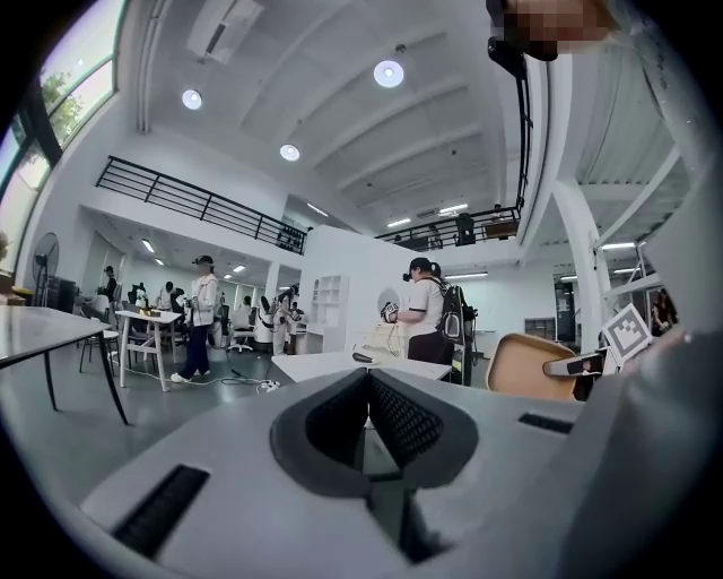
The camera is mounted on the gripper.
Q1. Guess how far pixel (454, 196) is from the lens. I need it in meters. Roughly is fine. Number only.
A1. 5.75

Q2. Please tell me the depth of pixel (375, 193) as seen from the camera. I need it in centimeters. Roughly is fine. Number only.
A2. 630

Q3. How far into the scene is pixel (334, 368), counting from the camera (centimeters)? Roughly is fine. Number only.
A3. 74

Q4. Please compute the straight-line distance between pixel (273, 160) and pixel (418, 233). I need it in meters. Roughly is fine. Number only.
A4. 4.88

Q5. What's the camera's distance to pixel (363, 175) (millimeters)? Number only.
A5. 5287

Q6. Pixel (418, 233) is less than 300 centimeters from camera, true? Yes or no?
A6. No.

